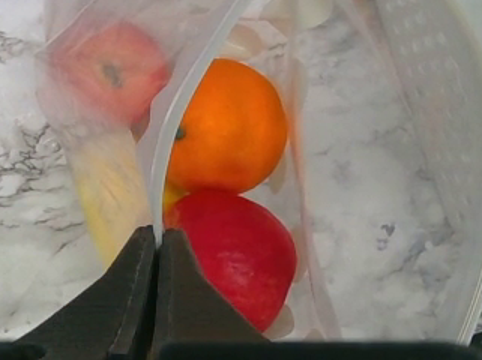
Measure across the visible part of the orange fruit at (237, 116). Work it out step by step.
Physical size ≈ 6.6 cm
Endpoints: (214, 188), (254, 69)
Size in the image = √((254 − 214)² + (188 − 69)²) = 126 px
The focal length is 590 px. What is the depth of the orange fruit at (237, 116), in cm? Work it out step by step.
Distance from the camera = focal length × physical size / size in the image = 590 × 6.6 / 126 = 30.9 cm
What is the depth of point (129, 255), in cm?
12.1
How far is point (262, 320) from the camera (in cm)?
26.0
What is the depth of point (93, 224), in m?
0.378
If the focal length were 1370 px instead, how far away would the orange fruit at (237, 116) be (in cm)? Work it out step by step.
Distance from the camera = focal length × physical size / size in the image = 1370 × 6.6 / 126 = 71.8 cm
